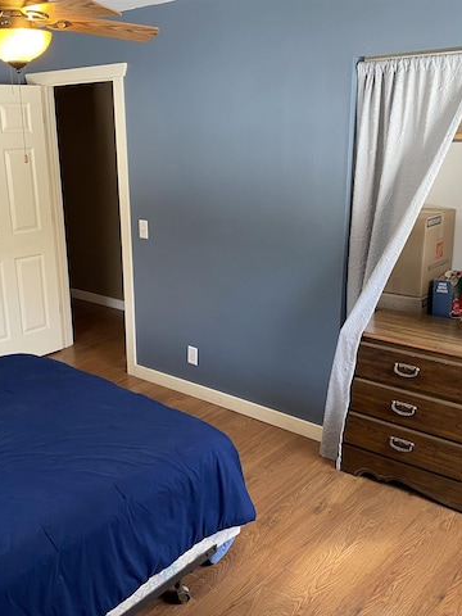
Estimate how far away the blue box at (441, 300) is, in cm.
304.7
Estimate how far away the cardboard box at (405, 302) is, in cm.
315.6
